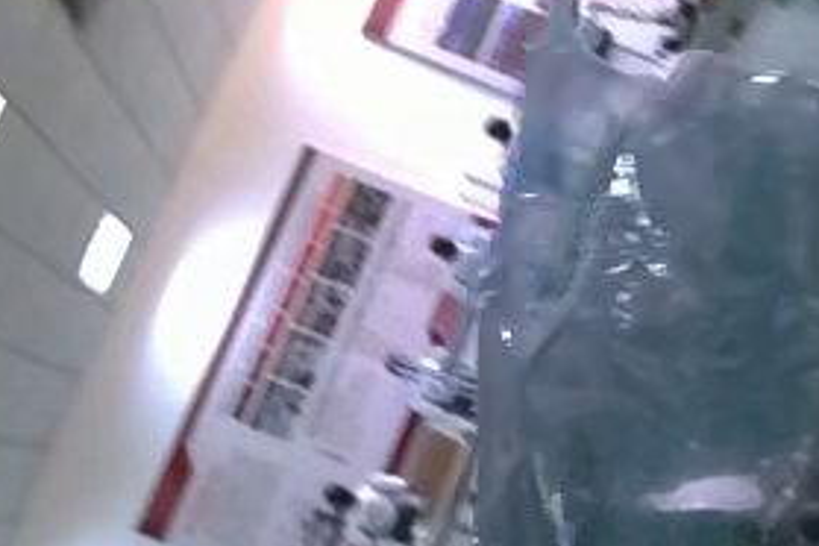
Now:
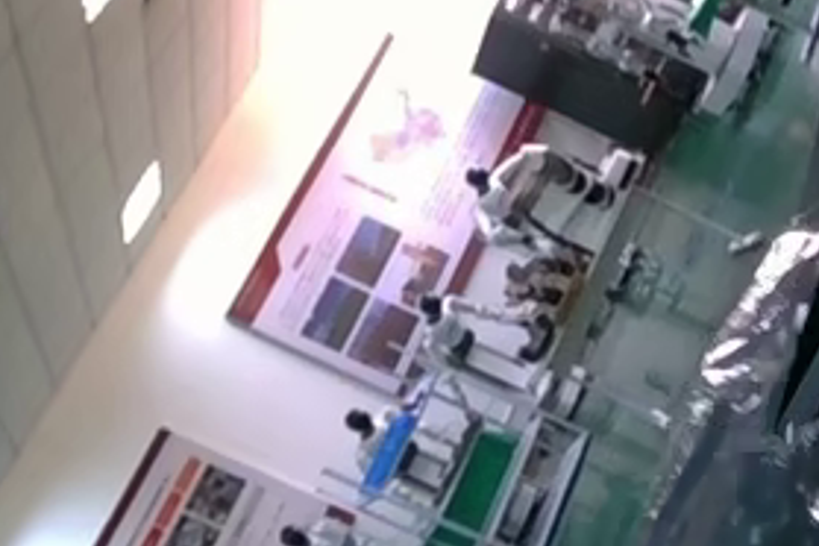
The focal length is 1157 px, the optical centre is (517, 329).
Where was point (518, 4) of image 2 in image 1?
out of view
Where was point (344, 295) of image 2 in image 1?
[478, 2]
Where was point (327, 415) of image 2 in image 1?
[466, 125]
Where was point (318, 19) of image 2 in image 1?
out of view
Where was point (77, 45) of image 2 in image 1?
out of view
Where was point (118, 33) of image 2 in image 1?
out of view
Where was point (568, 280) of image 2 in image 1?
out of view
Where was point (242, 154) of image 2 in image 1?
out of view
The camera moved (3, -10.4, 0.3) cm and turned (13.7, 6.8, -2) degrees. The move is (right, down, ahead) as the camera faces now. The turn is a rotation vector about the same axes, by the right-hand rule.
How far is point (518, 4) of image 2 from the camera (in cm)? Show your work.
Match in image 1: out of view, so can't triangulate
Depth: about 797.4 cm
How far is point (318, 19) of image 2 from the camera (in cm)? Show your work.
Match in image 1: out of view, so can't triangulate
Depth: about 939.5 cm
